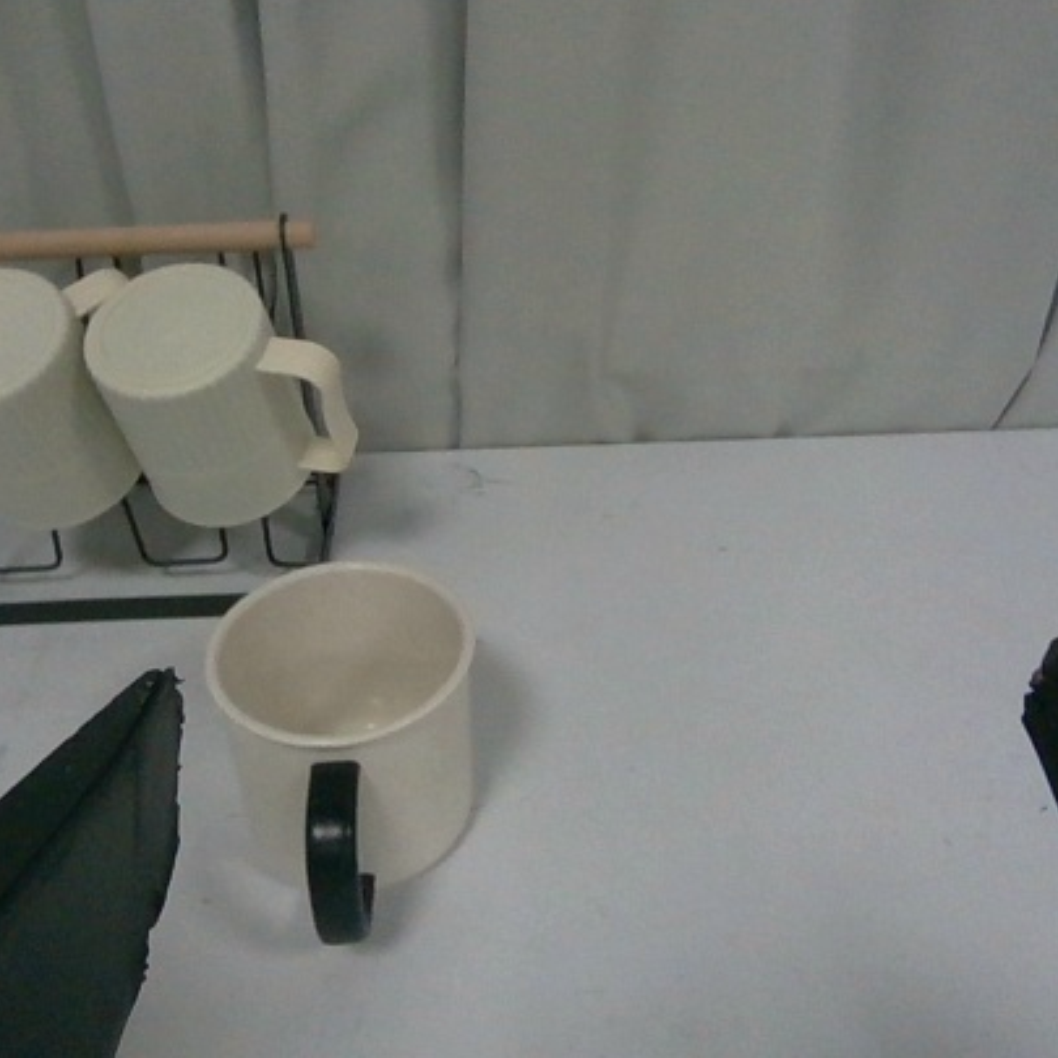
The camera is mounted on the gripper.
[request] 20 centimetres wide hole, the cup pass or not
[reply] Yes
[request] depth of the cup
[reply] Around 44.0 centimetres.
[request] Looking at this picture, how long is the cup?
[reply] That's around 11.8 centimetres.
